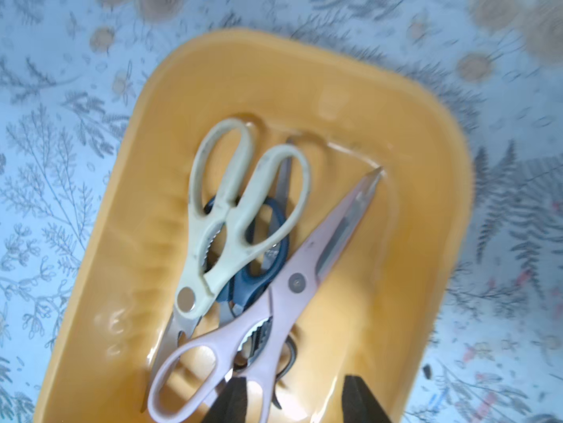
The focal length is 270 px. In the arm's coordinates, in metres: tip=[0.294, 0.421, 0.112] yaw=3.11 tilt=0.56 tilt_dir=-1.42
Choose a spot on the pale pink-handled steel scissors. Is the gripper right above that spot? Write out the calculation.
Pale pink-handled steel scissors: at (288, 298)
Spot straight below the gripper: (309, 331)
Error right in the image ≈ -0.013 m
Error up in the image ≈ 0.022 m
Image right, in the arm's axes = (cos(yaw), sin(yaw)) = (cos(3.11), sin(3.11)) = (-1.000, 0.032)
Image up, in the arm's axes = (-sin(yaw), cos(yaw)) = (-0.032, -1.000)
Move = error right × image right + error up × image up = -0.013 × (-1.000, 0.032) + 0.022 × (-0.032, -1.000) = (0.012, -0.022) m
New position = tip + move = (0.294, 0.421) + (0.012, -0.022) = (0.306, 0.399) m
Distance to move = √(0.012² + (-0.022)²) = 0.025 m
Lined up (within 0.02 m)? 0.025 ≥ 0.02, so no
